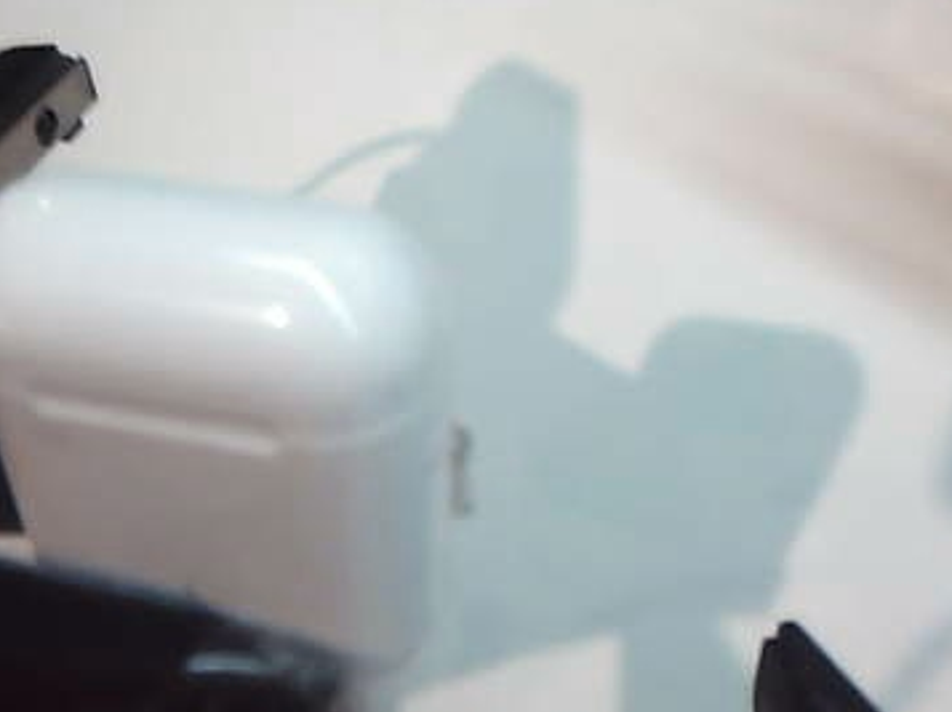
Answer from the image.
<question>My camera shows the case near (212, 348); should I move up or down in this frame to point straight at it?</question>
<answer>Up.</answer>
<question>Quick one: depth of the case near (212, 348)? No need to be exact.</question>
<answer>Roughly 4 inches.</answer>
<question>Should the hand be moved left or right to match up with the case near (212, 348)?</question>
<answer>Left.</answer>
